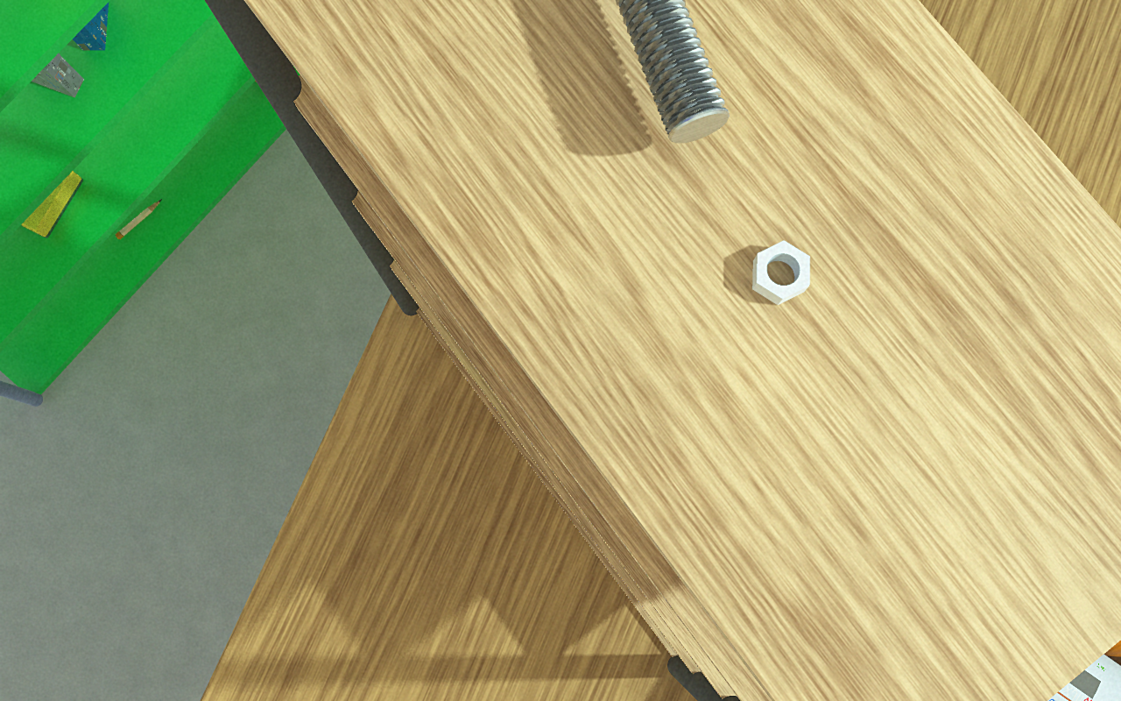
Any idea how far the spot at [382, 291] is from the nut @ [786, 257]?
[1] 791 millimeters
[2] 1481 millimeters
[2] 1481 millimeters
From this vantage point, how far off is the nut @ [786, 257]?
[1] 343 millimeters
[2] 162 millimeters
[1] 343 millimeters
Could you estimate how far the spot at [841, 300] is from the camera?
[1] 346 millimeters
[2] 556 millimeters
[1] 346 millimeters
